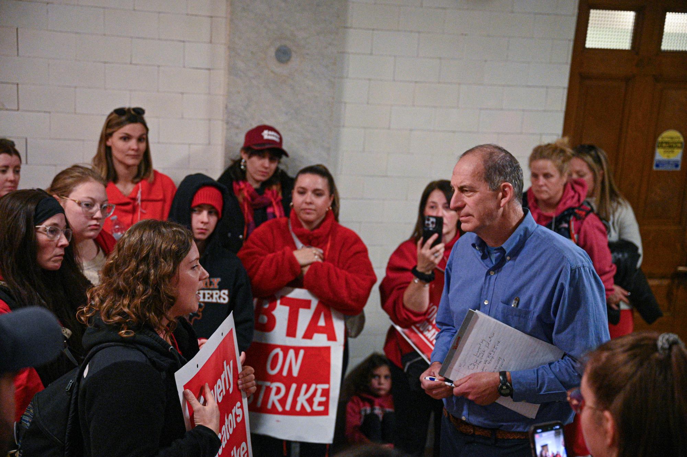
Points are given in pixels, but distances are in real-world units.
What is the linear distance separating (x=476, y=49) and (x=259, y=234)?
8.87 ft

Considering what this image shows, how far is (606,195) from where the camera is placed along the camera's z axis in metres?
4.21

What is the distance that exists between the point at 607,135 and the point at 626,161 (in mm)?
294

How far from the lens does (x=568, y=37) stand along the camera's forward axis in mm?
5039

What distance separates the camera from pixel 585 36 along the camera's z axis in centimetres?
511

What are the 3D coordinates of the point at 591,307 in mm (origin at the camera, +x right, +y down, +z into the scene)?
(897, 284, 2088)

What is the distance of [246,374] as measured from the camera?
246 cm

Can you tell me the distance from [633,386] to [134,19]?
446cm

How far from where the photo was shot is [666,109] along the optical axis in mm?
5219

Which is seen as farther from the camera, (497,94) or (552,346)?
(497,94)

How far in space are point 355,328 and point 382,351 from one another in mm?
1552

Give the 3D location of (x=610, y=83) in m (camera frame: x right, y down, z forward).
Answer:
(2.38, -1.29, 5.15)

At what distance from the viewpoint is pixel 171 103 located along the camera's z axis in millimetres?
4719

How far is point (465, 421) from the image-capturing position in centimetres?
239

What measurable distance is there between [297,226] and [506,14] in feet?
9.44

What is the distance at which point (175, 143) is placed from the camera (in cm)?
478

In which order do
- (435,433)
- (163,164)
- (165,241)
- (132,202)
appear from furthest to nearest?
(163,164), (132,202), (435,433), (165,241)

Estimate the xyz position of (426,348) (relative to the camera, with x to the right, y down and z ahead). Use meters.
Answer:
(0.46, 0.67, 3.22)

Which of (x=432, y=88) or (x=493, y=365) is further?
(x=432, y=88)

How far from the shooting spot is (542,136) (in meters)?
5.15

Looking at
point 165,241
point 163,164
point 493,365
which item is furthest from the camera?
point 163,164

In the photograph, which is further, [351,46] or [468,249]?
[351,46]

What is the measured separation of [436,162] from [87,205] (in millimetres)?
3035
